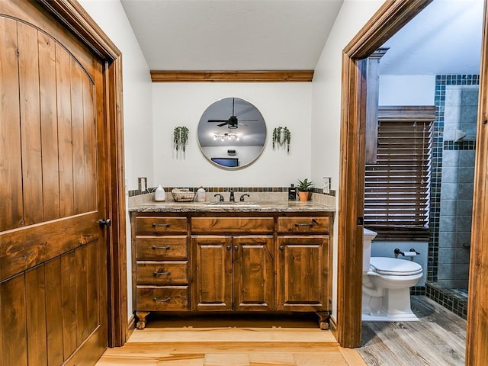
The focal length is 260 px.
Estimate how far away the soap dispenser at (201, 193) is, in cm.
258.8
